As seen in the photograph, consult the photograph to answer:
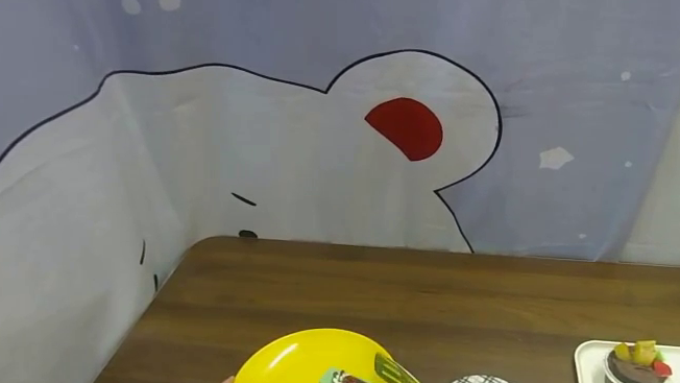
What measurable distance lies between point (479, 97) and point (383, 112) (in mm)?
125

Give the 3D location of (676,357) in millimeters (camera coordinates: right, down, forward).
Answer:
(421, 226, 576)

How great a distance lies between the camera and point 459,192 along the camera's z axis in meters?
0.739

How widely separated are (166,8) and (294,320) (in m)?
0.460

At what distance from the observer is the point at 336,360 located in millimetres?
579

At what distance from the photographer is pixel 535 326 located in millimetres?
654

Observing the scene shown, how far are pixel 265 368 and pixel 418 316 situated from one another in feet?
0.761

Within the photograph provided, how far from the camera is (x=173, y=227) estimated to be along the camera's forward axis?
0.830 metres

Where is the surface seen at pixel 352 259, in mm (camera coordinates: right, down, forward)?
(20, 122, 820)

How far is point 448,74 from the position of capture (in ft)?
2.074

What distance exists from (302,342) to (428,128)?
0.343 metres

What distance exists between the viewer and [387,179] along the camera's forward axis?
753 mm

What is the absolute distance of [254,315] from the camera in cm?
74.5

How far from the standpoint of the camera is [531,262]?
780mm

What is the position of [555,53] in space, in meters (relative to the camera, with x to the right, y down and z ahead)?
(0.249, -0.175, 0.596)

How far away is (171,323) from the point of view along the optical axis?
0.733 metres
